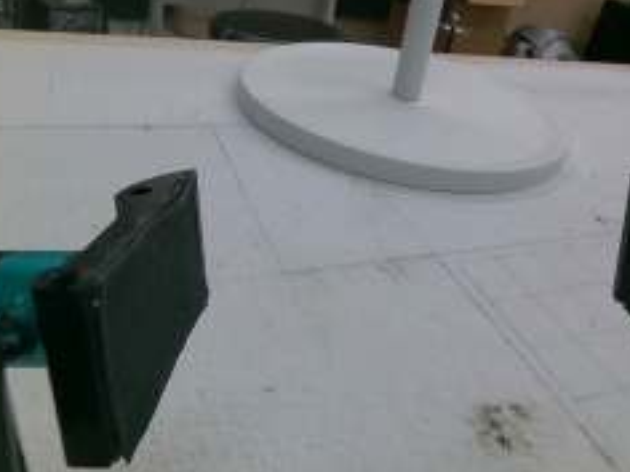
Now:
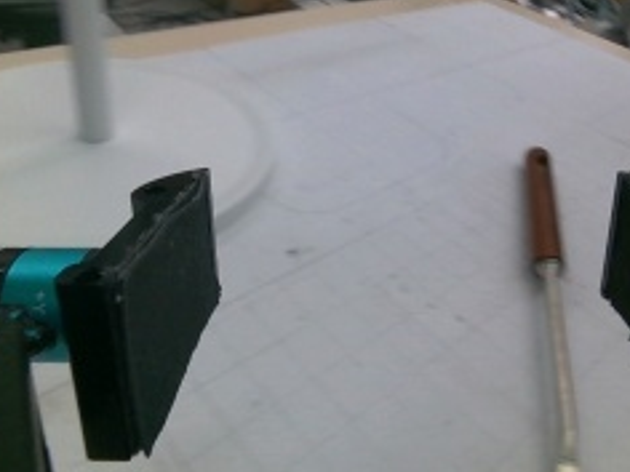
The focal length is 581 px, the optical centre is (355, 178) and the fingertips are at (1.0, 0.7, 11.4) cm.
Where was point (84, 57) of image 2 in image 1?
[412, 33]
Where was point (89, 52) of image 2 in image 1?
[419, 29]
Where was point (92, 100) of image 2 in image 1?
[412, 68]
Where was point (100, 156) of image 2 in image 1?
[410, 110]
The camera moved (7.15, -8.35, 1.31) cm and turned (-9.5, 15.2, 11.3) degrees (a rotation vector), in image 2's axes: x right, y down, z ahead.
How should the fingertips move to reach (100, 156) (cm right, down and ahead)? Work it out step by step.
Same point in image 1: (410, 110)
Lens distortion: small
Without the rotation = (410, 110) rotated by (9.5, -15.2, -11.3) degrees = (229, 14)
Parallax in y = 14 - 156 = -142 px
Pixels from centre = 14 - 178 = -164 px
Depth = (focal length * move down - pixels from centre * move ahead) / parallax = (581 * (-8.35) - (-164) * 1.31) / (-142) = (-4851.35 - (-214.84)) / (-142) = -4636.51 / (-142) = 32.7 cm
Right of the camera = (x - centre x) * depth / focal length = (100 - 355) * 32.7 / 581 = -14.4 cm
Down from the camera = (y - centre y) * depth / focal length = (156 - 178) * 32.7 / 581 = -1.2 cm
Offset = (right, down, depth) - fingertips = (-14.4, -1.2, 32.7) - (1.0, 0.7, 11.4) = (-15.4, -1.9, 21.3) cm
Between the fingers? no
